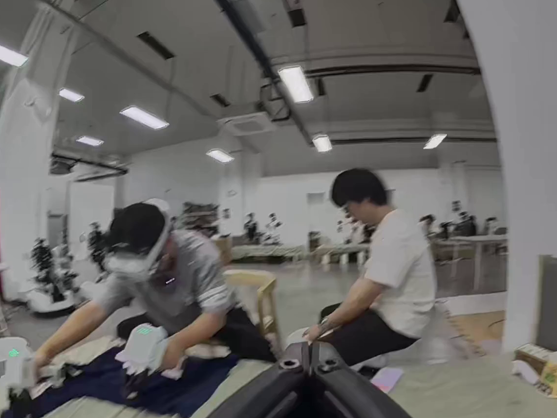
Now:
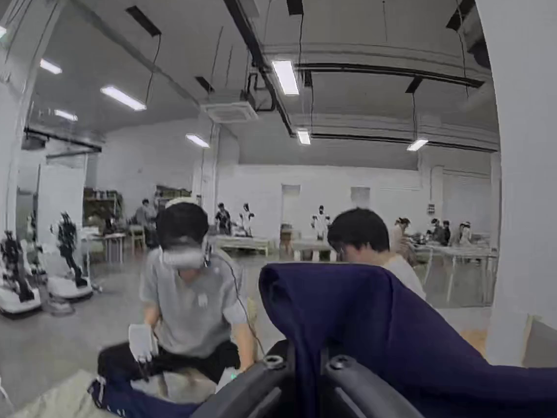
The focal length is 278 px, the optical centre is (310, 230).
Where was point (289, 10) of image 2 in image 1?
[293, 22]
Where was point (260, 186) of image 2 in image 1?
[286, 196]
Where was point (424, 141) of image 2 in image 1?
[441, 137]
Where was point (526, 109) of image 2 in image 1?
[507, 61]
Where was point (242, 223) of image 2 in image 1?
[269, 232]
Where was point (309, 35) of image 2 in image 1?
[314, 43]
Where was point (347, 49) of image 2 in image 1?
[354, 53]
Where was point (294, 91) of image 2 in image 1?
[307, 98]
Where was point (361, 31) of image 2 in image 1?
[365, 33]
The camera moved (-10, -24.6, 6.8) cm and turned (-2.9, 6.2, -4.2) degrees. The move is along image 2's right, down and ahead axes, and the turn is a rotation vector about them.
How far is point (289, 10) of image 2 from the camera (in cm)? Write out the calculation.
Same point in image 1: (293, 22)
Lens distortion: too large to triangulate
Estimated depth ≈ 439.7 cm
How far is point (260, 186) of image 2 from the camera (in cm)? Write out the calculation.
Same point in image 1: (286, 196)
Lens distortion: small
Without the rotation = (286, 196) rotated by (2.9, -6.2, 4.2) degrees = (258, 178)
Disparity in y = 178 - 186 = -8 px, too small to triangulate
Estimated depth ≈ 869.4 cm
